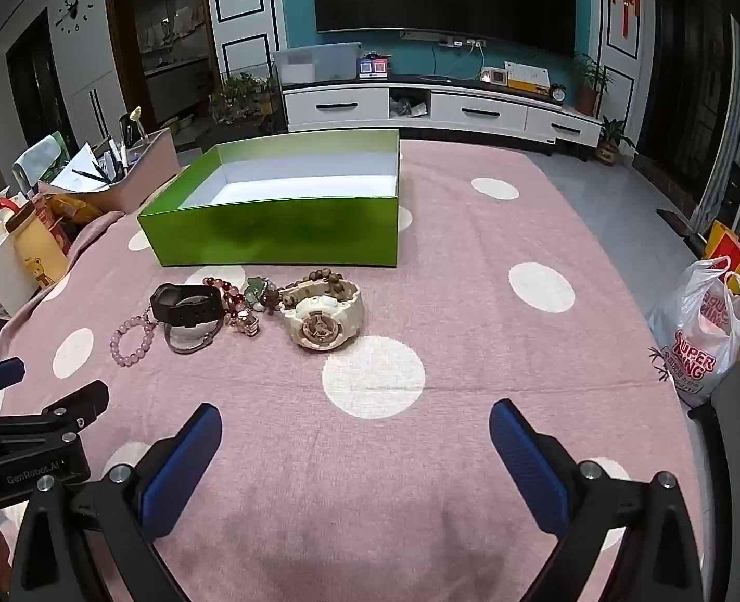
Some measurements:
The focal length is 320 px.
Query: Give the 3D distance separating the spot at (88, 392) and the spot at (472, 382).
Result: Around 24.6 cm.
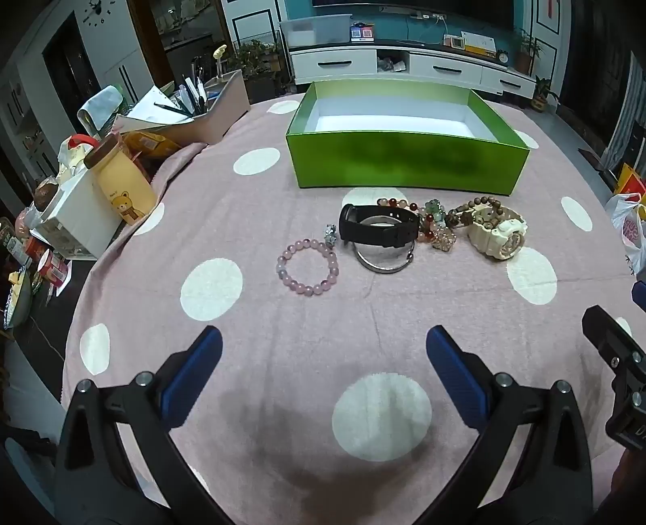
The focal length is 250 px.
Query: Give the 3D distance separating the spot at (179, 114) and the spot at (191, 130).
Result: Around 4.5 cm.
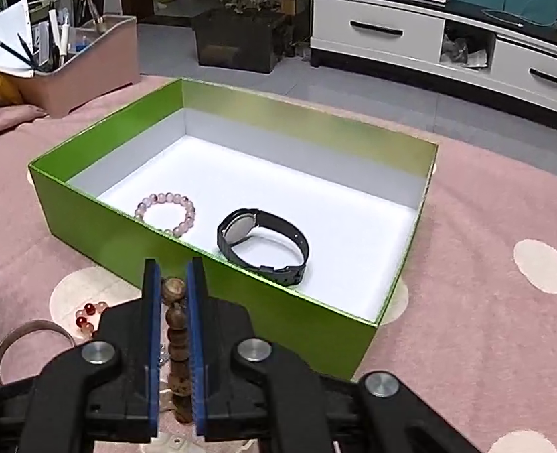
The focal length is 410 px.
Query: Give the 3D distance separating the spot at (369, 11) and the spot at (117, 5).
Result: Around 183.0 cm.
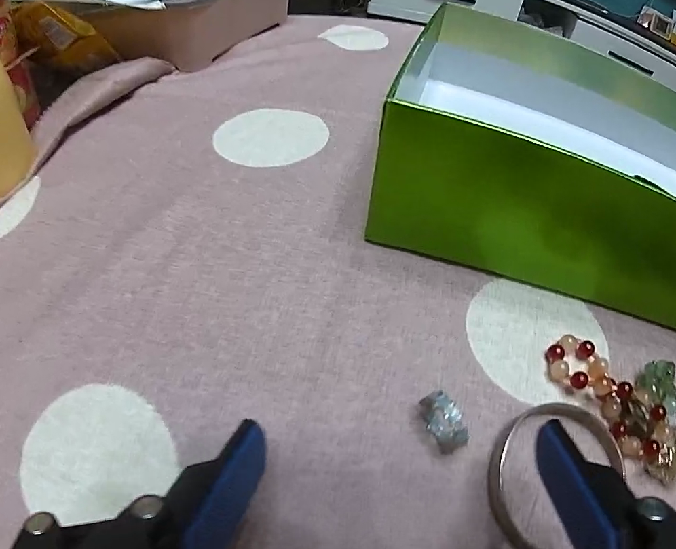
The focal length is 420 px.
Query: Give the 3D distance separating the spot at (231, 279) and the spot at (613, 404).
Result: Around 17.3 cm.
